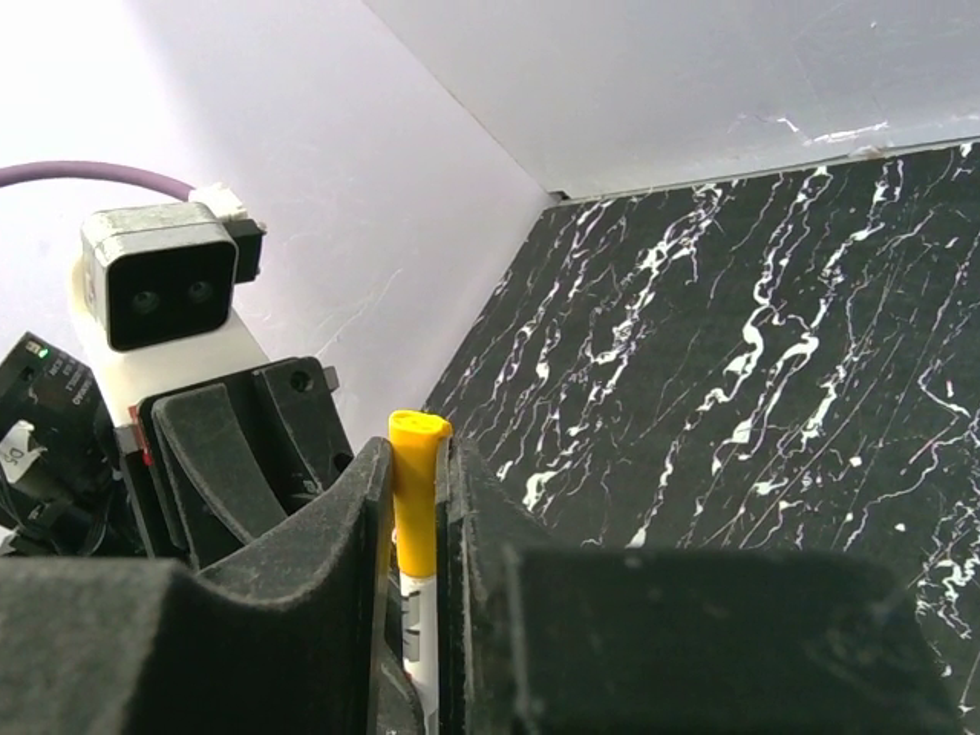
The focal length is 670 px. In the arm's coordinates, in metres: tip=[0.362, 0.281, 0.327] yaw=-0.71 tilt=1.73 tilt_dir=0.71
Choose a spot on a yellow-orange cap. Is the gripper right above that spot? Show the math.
Yellow-orange cap: pixel (415, 429)
Going straight down, the gripper lands at: (418, 450)
Gap right in the image ≈ 0.004 m
Gap up in the image ≈ 0.000 m
Image right, in the arm's axes = (cos(yaw), sin(yaw)) = (cos(-0.71), sin(-0.71)) = (0.758, -0.652)
Image up, in the arm's axes = (-sin(yaw), cos(yaw)) = (0.652, 0.758)
Move = gap right · image right + gap up · image up = 0.004 · (0.758, -0.652) + 0.000 · (0.652, 0.758) = (0.003, -0.003) m
New position = tip + move = (0.362, 0.281) + (0.003, -0.003) = (0.365, 0.278) m
Distance to move = √(0.003² + (-0.003)²) = 0.004 m
Lined up (within 0.02 m)? 0.004 < 0.02, so yes
